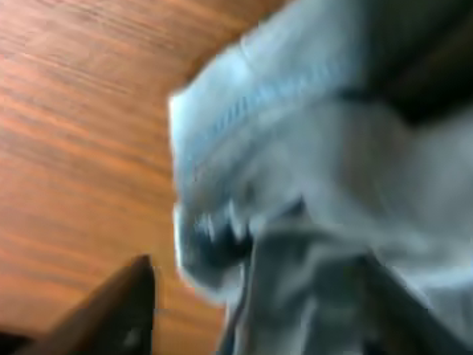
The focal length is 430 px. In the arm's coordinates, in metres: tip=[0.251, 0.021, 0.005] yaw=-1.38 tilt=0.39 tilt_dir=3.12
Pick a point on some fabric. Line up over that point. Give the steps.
Fabric: at (427, 134)
Going straight down, the gripper lands at: (255, 269)
Error right in the picture ≈ 0.030 m
Error up in the picture ≈ 0.037 m
Picture right, in the arm's axes = (cos(yaw), sin(yaw)) = (cos(-1.38), sin(-1.38)) = (0.190, -0.982)
Picture up, in the arm's axes = (-sin(yaw), cos(yaw)) = (0.982, 0.190)
Move = error right × picture right + error up × picture up = 0.030 × (0.190, -0.982) + 0.037 × (0.982, 0.190) = (0.042, -0.022) m
Target = tip + move = (0.251, 0.021) + (0.042, -0.022) = (0.293, -0.001) m
Distance to move = √(0.042² + (-0.022)²) = 0.047 m
Lined up already (within 0.02 m)? 0.047 ≥ 0.02, so no
